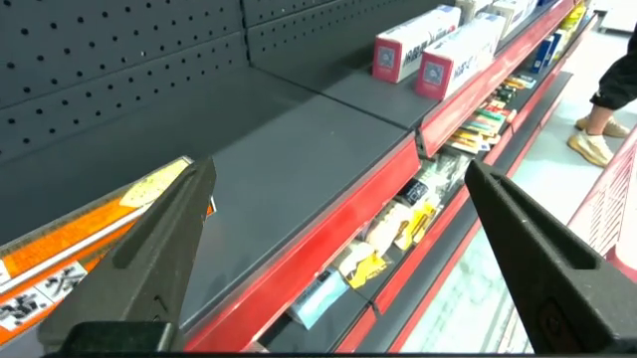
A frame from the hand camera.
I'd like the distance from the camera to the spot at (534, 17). Approximately 678 millimetres.
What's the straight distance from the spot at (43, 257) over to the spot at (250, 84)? Approximately 352 millimetres.
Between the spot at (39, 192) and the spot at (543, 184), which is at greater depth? The spot at (543, 184).
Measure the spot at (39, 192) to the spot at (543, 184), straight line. Approximately 1947 millimetres.
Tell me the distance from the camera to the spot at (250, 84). Approximately 494 millimetres.
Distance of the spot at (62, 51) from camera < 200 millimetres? No.
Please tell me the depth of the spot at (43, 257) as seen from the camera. Approximately 216 millimetres.
